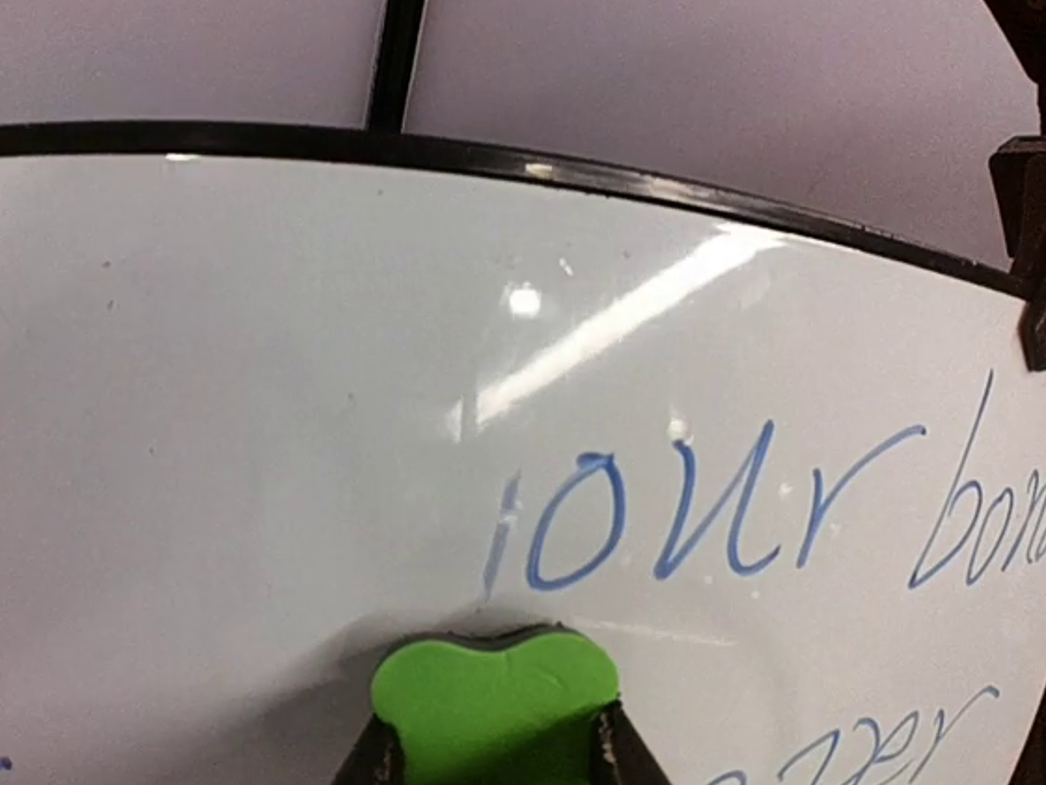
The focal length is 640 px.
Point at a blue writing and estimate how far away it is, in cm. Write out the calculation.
Position in the image: (593, 463)
Endpoints: (541, 589), (618, 468)
Size in the image = √((618 − 541)² + (589 − 468)²) = 143 px
Physical size ≈ 2.4 cm
Distance from the camera = focal length × physical size / size in the image = 640 × 2.4 / 143 = 10.7 cm
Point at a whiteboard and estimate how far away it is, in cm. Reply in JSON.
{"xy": [252, 418], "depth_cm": 9.3}
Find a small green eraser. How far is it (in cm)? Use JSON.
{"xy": [493, 716], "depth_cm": 8.4}
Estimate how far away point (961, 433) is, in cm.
12.8
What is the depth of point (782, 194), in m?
0.55
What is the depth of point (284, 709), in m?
0.10
